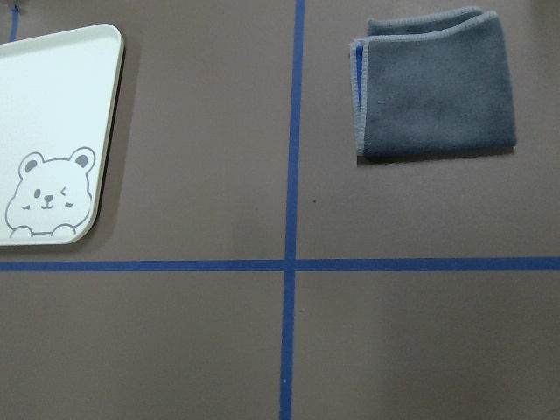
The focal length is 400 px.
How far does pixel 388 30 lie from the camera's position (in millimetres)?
378

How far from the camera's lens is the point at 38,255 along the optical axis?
0.46 m

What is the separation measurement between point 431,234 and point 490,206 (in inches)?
1.92

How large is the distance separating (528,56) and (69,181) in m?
0.48

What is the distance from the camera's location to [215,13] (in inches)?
18.59

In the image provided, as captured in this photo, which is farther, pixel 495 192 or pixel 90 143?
pixel 90 143

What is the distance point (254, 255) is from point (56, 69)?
0.39 m

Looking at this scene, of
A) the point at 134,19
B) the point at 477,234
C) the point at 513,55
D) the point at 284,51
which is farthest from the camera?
the point at 134,19

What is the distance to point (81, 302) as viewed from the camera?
42.2 cm

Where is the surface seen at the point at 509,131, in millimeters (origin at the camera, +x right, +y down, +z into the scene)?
(180, -61, 319)

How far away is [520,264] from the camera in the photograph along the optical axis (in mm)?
297

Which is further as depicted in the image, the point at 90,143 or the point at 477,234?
the point at 90,143

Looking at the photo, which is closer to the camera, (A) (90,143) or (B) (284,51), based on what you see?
(B) (284,51)

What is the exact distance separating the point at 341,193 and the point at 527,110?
0.16 metres

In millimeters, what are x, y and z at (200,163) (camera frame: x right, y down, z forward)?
(-83, -47, 420)

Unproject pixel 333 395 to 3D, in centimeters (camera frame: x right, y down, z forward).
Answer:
(4.1, 14.6, 31.6)

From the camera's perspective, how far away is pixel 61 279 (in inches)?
17.27

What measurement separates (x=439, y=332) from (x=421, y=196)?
4.26 inches

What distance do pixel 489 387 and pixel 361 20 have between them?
341mm

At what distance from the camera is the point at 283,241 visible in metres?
0.36

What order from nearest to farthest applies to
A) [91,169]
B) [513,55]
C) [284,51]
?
[513,55] → [284,51] → [91,169]

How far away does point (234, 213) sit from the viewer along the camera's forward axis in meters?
0.39

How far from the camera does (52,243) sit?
455 millimetres
